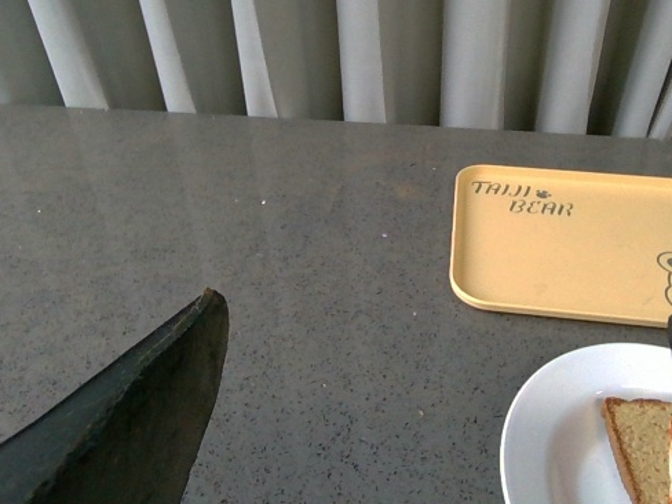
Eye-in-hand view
Would you need to slide right to line up with the plate seen at (546, 449)? (yes/no)
=> yes
Along the tool's pointing axis, how far past the tip is the plate seen at (546, 449)? Give it in cm. Digits only.
=> 12
The plate seen at (546, 449): does the gripper go up or down in its camera picture to point straight at it?
=> down
